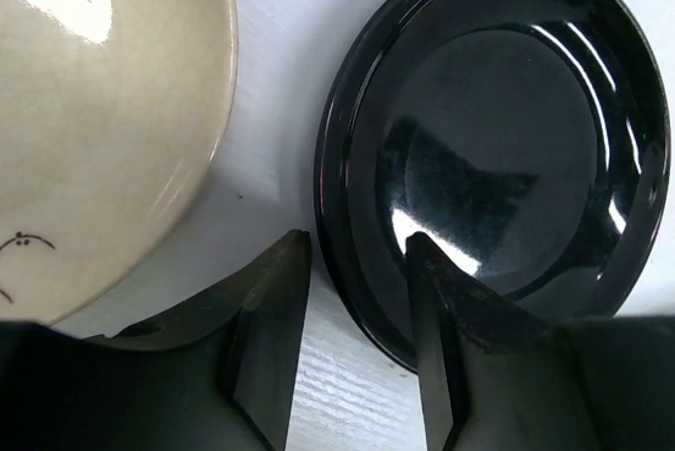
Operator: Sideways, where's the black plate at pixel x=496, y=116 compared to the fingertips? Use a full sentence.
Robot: The left/right displacement of the black plate at pixel x=496, y=116 relative to the tool tip is 4.9 centimetres right.
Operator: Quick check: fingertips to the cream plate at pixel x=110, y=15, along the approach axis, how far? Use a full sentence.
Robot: The forward distance from the fingertips along the gripper's pointing direction to the cream plate at pixel x=110, y=15 is 2.8 centimetres.
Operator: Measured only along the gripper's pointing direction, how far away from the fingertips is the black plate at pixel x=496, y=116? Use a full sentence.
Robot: The approach depth from the fingertips to the black plate at pixel x=496, y=116 is about 4.7 centimetres.
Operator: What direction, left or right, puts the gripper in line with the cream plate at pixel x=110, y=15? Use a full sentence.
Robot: To line up with the cream plate at pixel x=110, y=15, the gripper must shift left.
